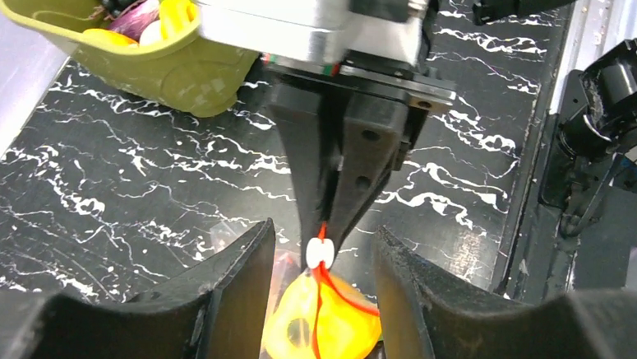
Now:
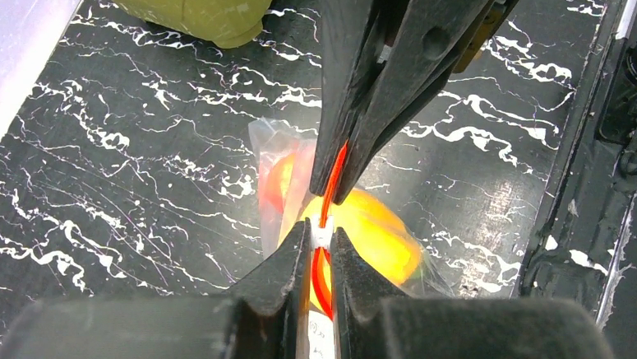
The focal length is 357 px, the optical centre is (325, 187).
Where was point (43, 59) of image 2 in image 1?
[19, 125]
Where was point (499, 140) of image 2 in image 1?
[455, 205]
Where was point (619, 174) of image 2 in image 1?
[560, 236]
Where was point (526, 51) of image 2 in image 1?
[475, 123]
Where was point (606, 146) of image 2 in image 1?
[548, 210]
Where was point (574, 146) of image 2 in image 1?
[521, 209]
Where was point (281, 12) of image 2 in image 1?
[254, 84]
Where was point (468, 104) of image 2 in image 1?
[427, 171]
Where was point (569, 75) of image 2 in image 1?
[513, 145]
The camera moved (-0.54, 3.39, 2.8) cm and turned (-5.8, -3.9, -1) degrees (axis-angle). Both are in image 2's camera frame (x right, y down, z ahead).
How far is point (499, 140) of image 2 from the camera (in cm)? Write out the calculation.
In image 1: (455, 205)
Lens distortion: small
Without the rotation = (455, 205) rotated by (5.8, 3.9, 1) degrees = (483, 171)
Shift in y = 171 − 140 = 31 px
Pixels from centre = 171 − 187 = -16 px
Depth = (focal length × move down − pixels from centre × move ahead) / shift = (357 × 3.39 − (-16) × 2.8) / 31 = (1210.23 − (-44.8)) / 31 = 1255.03 / 31 = 40.5 cm
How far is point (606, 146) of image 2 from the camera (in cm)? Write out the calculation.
In image 1: (548, 210)
Lens distortion: small
Without the rotation = (548, 210) rotated by (5.8, 3.9, 1) degrees = (583, 178)
Shift in y = 178 − 146 = 32 px
Pixels from centre = 178 − 187 = -9 px
Depth = (focal length × move down − pixels from centre × move ahead) / shift = (357 × 3.39 − (-9) × 2.8) / 32 = (1210.23 − (-25.2)) / 32 = 1235.43 / 32 = 38.6 cm
